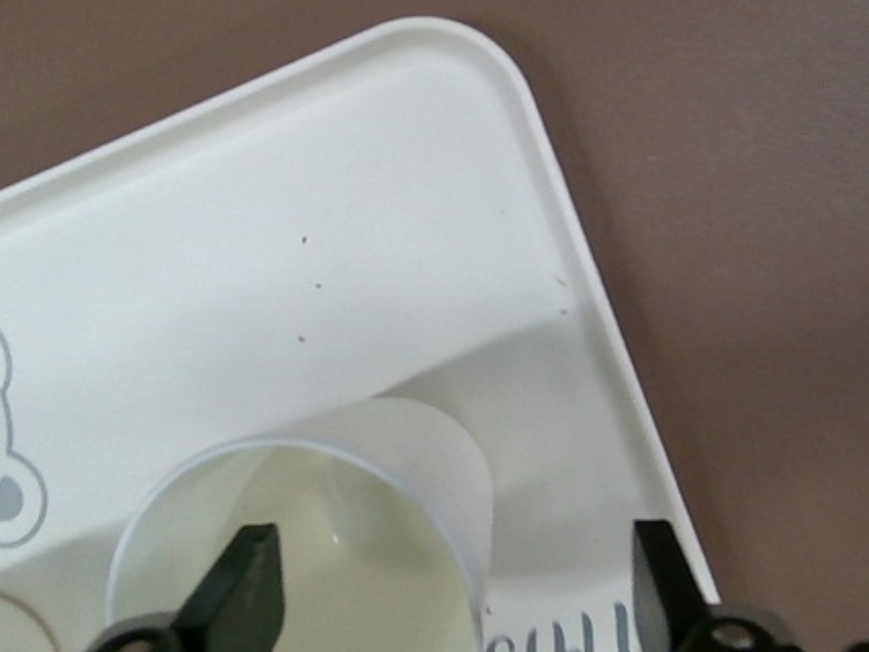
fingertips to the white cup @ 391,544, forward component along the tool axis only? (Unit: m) 0.056
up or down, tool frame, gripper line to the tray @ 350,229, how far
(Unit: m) up by 0.061
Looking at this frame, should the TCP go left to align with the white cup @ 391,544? yes
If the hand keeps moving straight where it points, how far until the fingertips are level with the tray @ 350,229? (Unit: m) 0.075
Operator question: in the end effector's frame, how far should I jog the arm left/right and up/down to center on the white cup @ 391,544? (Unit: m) left by 0.021, down by 0.026
